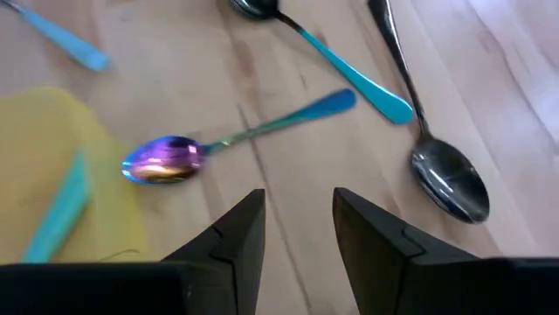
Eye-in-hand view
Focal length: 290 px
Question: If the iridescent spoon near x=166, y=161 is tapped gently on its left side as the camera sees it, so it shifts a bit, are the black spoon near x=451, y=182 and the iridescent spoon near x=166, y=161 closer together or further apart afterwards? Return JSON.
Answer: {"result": "closer together"}

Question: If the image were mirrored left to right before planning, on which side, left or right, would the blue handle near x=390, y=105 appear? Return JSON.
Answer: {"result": "left"}

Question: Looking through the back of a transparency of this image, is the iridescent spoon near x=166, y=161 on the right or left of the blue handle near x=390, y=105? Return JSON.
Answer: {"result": "right"}

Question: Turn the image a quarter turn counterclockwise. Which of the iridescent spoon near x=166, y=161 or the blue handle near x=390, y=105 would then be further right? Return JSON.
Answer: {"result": "the iridescent spoon"}

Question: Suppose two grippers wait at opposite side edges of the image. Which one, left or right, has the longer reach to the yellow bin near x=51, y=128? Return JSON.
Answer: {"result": "right"}

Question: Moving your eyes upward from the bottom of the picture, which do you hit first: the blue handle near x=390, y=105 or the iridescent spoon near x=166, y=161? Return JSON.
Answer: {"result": "the iridescent spoon"}

